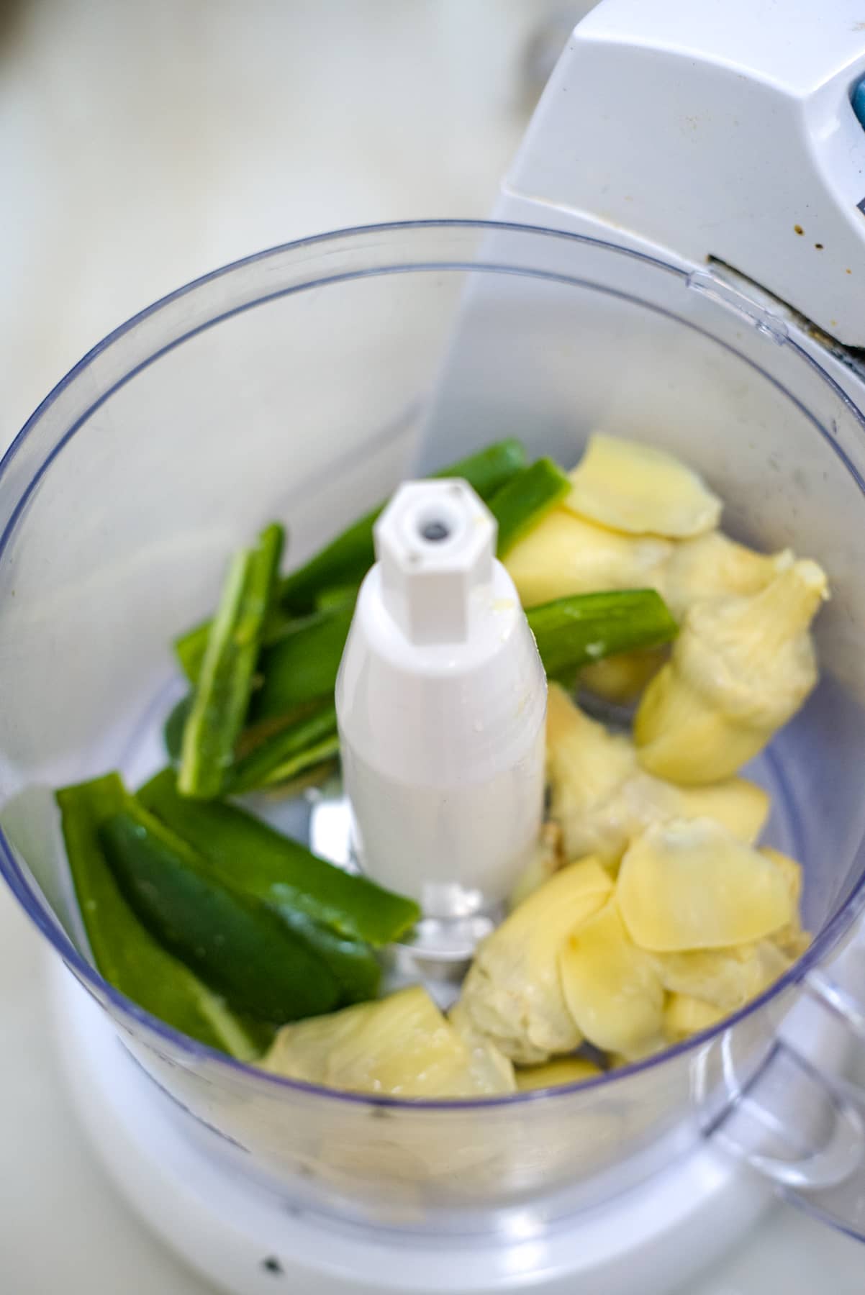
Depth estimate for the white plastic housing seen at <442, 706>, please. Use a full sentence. The depth of the white plastic housing seen at <442, 706> is 0.323 m.
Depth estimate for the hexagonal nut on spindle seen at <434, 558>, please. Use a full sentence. The depth of the hexagonal nut on spindle seen at <434, 558> is 0.294 m.
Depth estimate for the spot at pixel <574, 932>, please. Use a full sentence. The depth of the spot at pixel <574, 932> is 0.372 m.
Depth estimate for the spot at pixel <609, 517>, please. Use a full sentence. The depth of the spot at pixel <609, 517> is 0.415 m.
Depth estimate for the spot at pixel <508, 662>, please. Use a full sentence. The depth of the spot at pixel <508, 662> is 0.324 m.
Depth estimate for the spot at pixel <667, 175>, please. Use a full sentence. The depth of the spot at pixel <667, 175> is 0.365 m.
